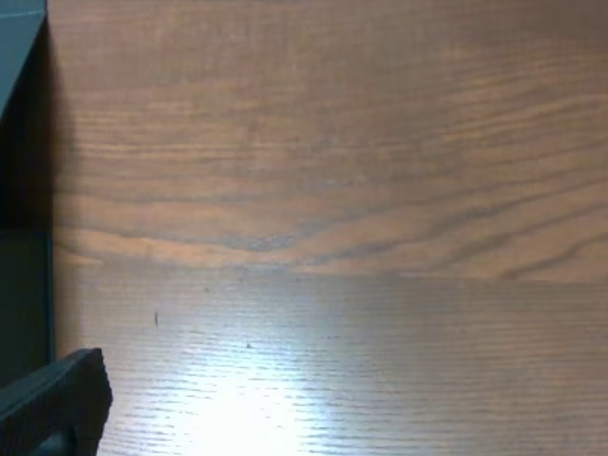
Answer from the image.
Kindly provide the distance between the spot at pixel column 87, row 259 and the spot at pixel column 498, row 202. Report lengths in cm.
29.8 centimeters

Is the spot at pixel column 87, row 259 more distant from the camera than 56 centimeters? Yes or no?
no

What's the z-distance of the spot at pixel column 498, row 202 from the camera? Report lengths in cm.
31.6 centimeters

